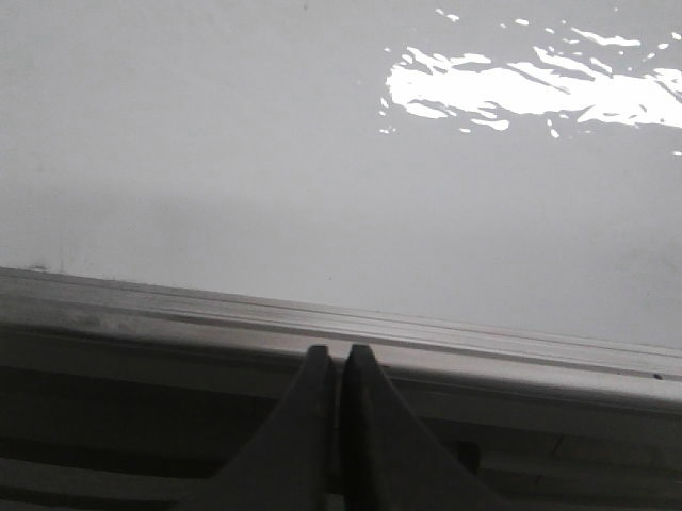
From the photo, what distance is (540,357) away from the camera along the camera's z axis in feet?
0.614

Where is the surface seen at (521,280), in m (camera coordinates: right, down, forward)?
(0.066, 0.017, 0.193)

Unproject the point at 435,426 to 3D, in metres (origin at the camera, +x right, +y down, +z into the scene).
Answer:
(0.034, 0.070, 0.194)

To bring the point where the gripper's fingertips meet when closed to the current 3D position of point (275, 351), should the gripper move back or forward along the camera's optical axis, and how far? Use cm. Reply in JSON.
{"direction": "forward", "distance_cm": 6.6}

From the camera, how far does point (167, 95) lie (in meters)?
0.204

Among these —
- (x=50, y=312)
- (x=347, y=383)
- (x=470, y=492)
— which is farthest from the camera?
(x=50, y=312)

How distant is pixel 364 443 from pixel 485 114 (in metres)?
0.155

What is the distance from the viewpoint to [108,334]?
18.2cm

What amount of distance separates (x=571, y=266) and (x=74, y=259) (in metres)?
0.183

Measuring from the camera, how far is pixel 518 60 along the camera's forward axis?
207 mm

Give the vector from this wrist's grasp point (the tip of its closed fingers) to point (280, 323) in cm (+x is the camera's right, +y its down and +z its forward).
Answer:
(-2.1, -0.1, 7.2)

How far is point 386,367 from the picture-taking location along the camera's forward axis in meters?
0.182

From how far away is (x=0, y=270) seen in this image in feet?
0.627

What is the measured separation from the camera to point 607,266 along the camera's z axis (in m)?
0.194

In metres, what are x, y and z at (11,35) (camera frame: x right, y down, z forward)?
(-0.129, -0.078, 0.207)

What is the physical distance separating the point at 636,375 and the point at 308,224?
5.03 inches

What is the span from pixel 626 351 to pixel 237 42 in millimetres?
186

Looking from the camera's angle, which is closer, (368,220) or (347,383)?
(347,383)

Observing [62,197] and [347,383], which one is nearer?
[347,383]

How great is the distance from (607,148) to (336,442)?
156 mm

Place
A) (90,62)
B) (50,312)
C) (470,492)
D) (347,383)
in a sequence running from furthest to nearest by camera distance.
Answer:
(90,62)
(50,312)
(347,383)
(470,492)

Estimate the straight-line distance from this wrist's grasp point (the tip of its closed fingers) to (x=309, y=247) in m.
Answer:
0.085

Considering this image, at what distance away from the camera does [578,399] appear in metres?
0.183

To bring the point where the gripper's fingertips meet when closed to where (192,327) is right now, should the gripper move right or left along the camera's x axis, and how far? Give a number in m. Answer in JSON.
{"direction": "left", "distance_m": 0.052}

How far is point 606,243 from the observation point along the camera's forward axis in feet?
0.640

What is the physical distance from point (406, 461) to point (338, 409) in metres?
0.038
